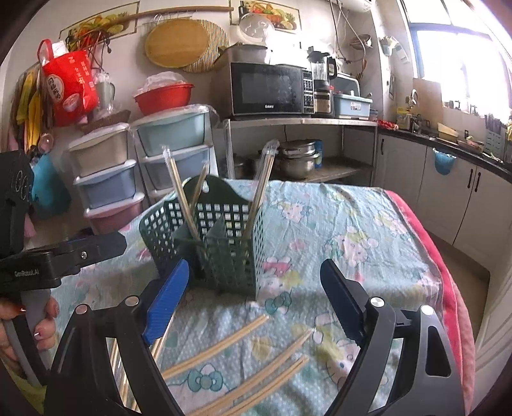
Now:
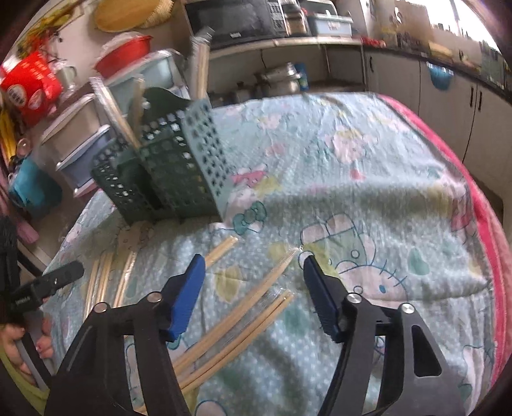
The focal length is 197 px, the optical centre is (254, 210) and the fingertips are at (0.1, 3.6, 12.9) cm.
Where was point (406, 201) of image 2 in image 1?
[391, 299]
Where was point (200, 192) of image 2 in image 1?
[245, 279]
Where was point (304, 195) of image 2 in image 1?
[320, 291]
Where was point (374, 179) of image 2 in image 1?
[371, 282]
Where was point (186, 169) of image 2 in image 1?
[241, 262]
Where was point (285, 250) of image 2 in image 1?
[303, 329]
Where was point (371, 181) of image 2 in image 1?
[368, 284]
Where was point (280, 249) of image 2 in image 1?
[299, 328]
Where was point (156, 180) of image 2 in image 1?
[210, 262]
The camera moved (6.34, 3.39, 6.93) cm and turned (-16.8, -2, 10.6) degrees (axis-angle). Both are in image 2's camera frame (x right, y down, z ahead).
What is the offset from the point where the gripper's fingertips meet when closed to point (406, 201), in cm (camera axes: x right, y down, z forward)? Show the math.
Same point in image 1: (391, 299)
Lens distortion: too large to triangulate
Estimated depth ≈ 15.7 cm
Right of the camera ≈ 15.7 cm
Down from the camera ≈ -1.0 cm
From the fingertips = (right, down, depth) - fingertips = (15.7, -1.0, 15.7) - (0.1, 3.6, 12.9) = (15.6, -4.6, 2.8) cm
Would closing now pinch that exact spot? no
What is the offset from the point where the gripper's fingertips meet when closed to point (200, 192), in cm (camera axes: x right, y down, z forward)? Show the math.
Same point in image 1: (245, 279)
Lens distortion: small
With the camera's turn undone = (245, 279) rotated by (16.8, 2, -10.6) degrees = (259, 219)
Parallax in x = 259 - 200 = 59 px
Pixels from centre = 259 - 254 = 5 px
Depth = (focal length * move right - pixels from centre * move ahead) / parallax = (197 * 6.34 - 5 * 6.93) / 59 = (1248.98 - 34.65) / 59 = 1214.33 / 59 = 20.6 cm
Right of the camera ≈ -5.8 cm
Down from the camera ≈ -2.0 cm
From the fingertips = (right, down, depth) - fingertips = (-5.8, -2.0, 20.6) - (0.1, 3.6, 12.9) = (-5.9, -5.6, 7.7) cm
Would closing now pinch that exact spot? no
